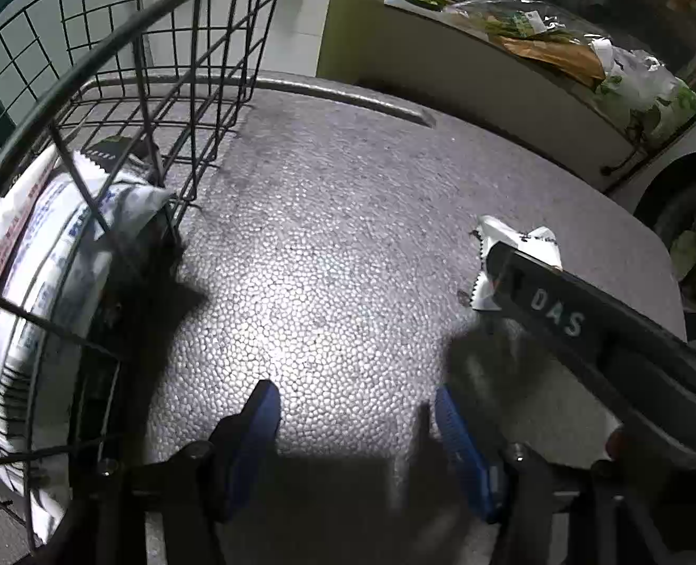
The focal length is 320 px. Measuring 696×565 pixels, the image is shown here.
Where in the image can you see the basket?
[159, 102]

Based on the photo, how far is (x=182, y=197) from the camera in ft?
0.495

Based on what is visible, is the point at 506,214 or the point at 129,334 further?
the point at 506,214

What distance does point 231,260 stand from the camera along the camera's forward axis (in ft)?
0.481

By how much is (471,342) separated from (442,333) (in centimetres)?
1.7

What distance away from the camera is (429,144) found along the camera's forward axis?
20.6cm

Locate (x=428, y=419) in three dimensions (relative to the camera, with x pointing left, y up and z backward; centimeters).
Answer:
(-3.7, -6.2, -13.5)

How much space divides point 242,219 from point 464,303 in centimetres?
12.3

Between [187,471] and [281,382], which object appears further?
[281,382]

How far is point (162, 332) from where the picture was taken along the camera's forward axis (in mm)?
127

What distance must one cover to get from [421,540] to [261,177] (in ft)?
0.660

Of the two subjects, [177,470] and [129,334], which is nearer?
[177,470]

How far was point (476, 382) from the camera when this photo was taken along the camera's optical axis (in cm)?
14.7

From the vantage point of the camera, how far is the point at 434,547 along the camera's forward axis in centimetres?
10.9

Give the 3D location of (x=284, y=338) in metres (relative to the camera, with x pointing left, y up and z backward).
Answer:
(0.028, -0.024, -0.137)

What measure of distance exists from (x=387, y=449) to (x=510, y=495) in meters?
0.076

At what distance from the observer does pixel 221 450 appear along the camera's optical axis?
72 mm

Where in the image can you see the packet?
(511,238)

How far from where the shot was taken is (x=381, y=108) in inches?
8.20
